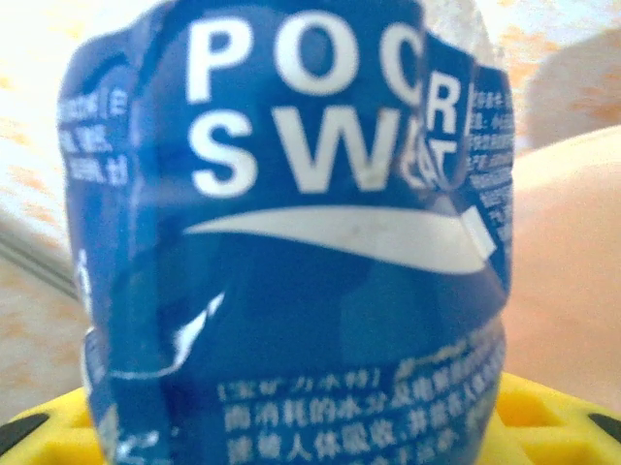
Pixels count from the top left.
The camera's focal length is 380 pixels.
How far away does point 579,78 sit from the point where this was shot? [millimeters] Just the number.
311
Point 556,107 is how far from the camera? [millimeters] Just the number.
333
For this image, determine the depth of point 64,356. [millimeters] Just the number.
780
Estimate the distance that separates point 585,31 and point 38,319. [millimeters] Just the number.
943
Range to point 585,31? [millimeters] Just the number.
285
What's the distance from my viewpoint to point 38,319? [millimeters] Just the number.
746
